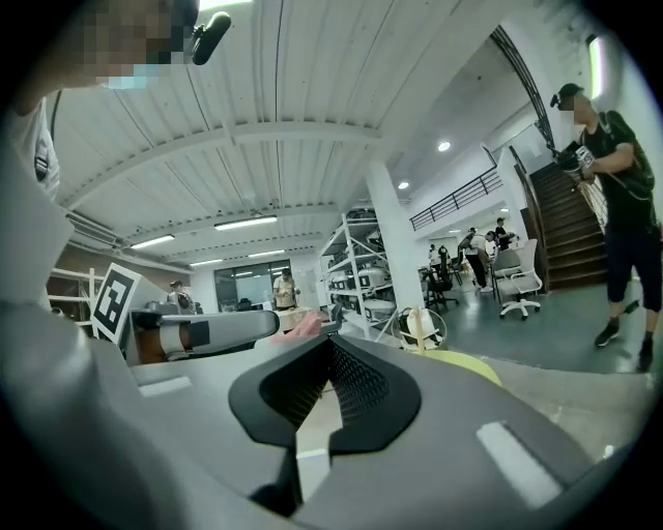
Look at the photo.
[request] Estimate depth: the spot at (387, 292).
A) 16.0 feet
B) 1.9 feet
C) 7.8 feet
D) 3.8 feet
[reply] C) 7.8 feet
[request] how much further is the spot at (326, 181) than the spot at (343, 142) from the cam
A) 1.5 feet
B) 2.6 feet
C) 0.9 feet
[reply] B) 2.6 feet
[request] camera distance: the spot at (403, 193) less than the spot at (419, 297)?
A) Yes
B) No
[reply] B) No
